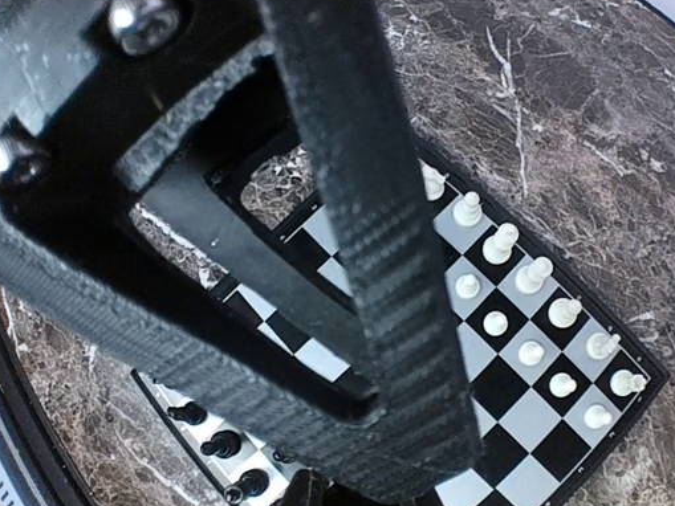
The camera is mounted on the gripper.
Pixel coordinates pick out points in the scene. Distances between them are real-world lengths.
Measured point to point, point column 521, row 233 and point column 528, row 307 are 5.2 centimeters apart.
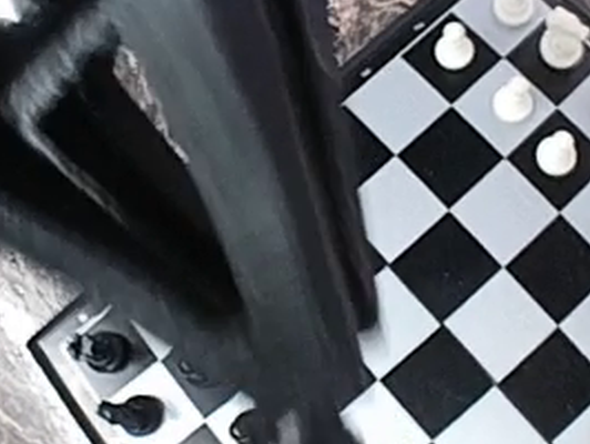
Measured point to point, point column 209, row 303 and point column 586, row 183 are 22.7 centimeters apart.
